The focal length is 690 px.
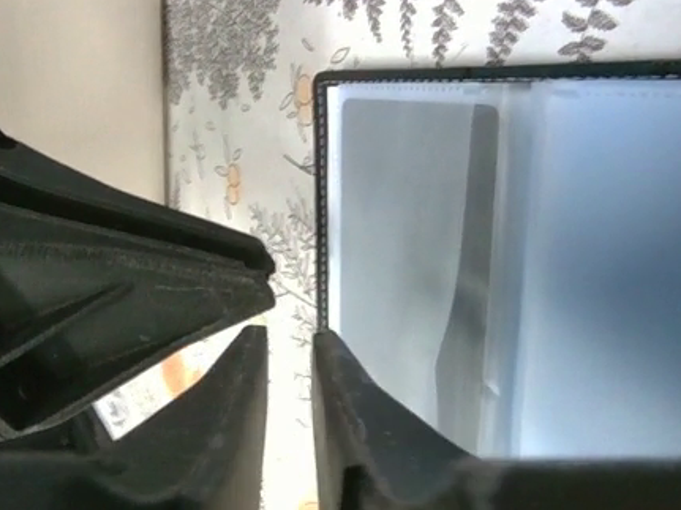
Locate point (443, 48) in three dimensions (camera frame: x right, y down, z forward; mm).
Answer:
(25, -50, 169)

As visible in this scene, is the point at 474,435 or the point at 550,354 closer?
the point at 550,354

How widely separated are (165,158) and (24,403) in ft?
0.55

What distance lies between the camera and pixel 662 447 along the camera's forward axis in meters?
0.14

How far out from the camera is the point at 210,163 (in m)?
0.28

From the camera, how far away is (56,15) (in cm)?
27.3

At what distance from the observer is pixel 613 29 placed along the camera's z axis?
0.13 m

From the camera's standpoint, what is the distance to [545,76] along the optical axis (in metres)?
0.15

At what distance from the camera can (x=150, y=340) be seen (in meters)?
0.18

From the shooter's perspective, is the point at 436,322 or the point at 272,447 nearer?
the point at 436,322

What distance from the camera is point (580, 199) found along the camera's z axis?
143mm

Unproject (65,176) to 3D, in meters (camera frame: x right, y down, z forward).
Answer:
(-0.073, -0.021, 0.175)

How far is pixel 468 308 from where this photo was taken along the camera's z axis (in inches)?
6.79

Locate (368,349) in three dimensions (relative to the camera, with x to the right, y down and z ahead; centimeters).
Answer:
(0.8, 2.9, 20.9)

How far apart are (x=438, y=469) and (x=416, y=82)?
0.408ft

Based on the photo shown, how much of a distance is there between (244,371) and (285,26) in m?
0.15

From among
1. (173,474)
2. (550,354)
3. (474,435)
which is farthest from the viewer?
(474,435)

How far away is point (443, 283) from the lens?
0.18 metres

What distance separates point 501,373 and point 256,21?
0.15m

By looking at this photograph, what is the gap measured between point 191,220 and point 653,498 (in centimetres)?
15.7

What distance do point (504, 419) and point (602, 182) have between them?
62 mm

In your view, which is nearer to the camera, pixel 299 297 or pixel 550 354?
pixel 550 354

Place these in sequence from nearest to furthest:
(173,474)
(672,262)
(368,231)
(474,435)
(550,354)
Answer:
1. (173,474)
2. (672,262)
3. (550,354)
4. (474,435)
5. (368,231)
